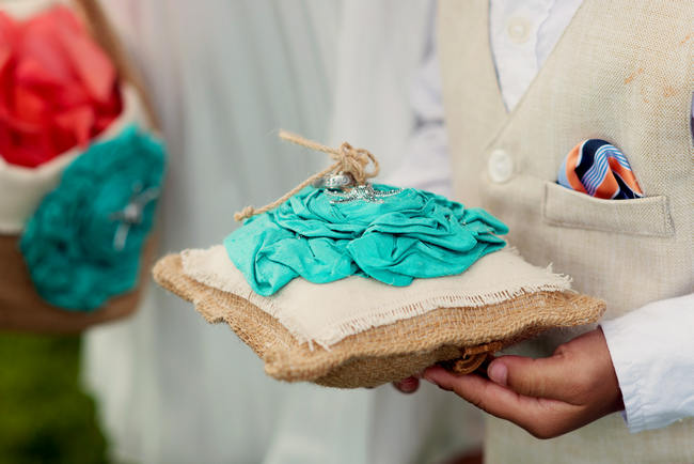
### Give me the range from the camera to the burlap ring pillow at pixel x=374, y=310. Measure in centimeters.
about 48.9 centimetres

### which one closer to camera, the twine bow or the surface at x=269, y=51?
the twine bow

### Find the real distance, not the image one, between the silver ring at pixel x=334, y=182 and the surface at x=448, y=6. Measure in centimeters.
about 17.2 centimetres

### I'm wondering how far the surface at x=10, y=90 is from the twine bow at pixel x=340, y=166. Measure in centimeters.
about 35.6 centimetres

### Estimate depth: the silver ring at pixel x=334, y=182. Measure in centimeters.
about 53.9 centimetres

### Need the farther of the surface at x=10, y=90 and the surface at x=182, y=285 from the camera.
the surface at x=10, y=90

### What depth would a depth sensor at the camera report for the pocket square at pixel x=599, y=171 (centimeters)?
about 53.8 centimetres

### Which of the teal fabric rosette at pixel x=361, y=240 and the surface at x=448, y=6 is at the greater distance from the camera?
the surface at x=448, y=6

